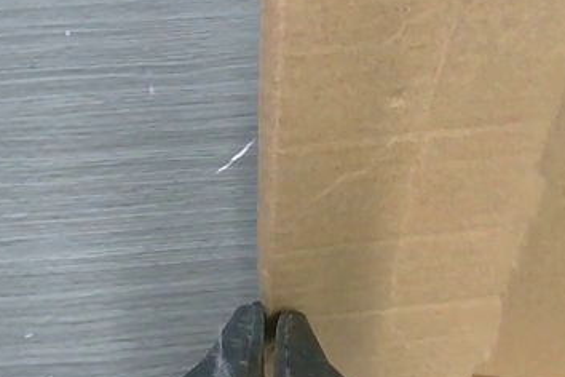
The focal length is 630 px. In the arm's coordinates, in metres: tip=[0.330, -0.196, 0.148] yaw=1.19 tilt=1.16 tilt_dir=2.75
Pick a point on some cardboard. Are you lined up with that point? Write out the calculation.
Cardboard: pixel (509, 214)
Going straight down, the gripper lands at: (261, 320)
Offset right in the image: about 0.047 m
Offset up in the image: about 0.014 m
Image right, in the arm's axes = (cos(yaw), sin(yaw)) = (cos(1.19), sin(1.19)) = (0.372, 0.928)
Image up, in the arm's axes = (-sin(yaw), cos(yaw)) = (-0.928, 0.372)
Move = offset right * image right + offset up * image up = 0.047 * (0.372, 0.928) + 0.014 * (-0.928, 0.372) = (0.004, 0.049) m
New position = tip + move = (0.330, -0.196) + (0.004, 0.049) = (0.334, -0.147) m
Length of the move = sqrt(0.004^2 + 0.049^2) = 0.049 m
Lined up (within 0.02 m)? 0.049 >= 0.02, so no
